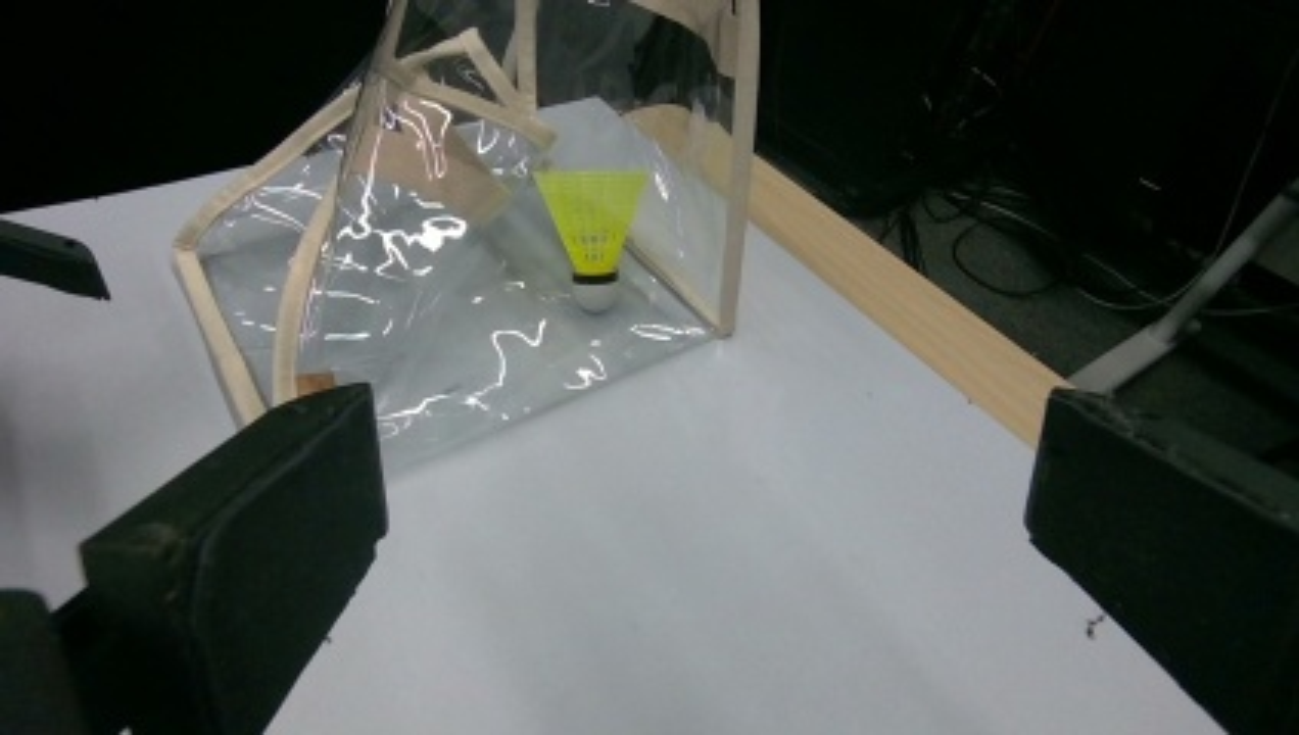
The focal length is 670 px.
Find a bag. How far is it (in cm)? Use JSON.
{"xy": [470, 252], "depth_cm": 42.0}
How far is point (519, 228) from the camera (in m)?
0.44
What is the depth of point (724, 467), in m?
0.33
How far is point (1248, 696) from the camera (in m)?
0.06
